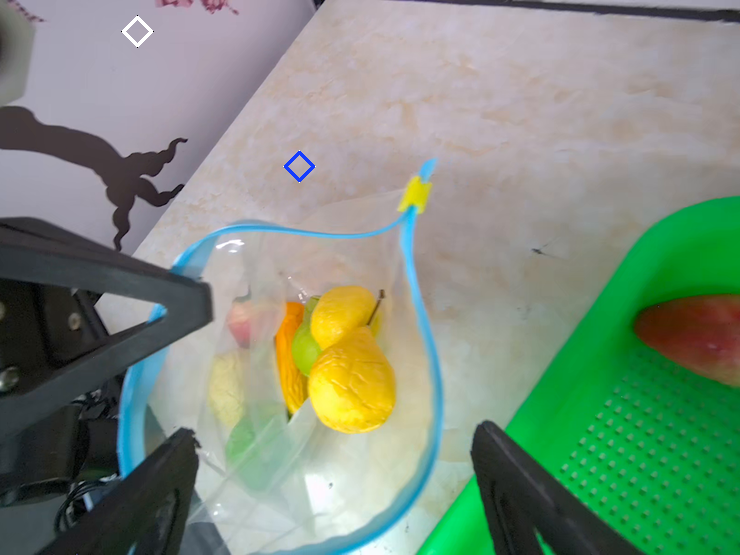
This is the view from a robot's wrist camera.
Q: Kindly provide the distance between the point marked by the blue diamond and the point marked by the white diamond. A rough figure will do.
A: About 32cm
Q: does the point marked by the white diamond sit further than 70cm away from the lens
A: No
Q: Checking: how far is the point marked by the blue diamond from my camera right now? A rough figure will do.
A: About 46cm
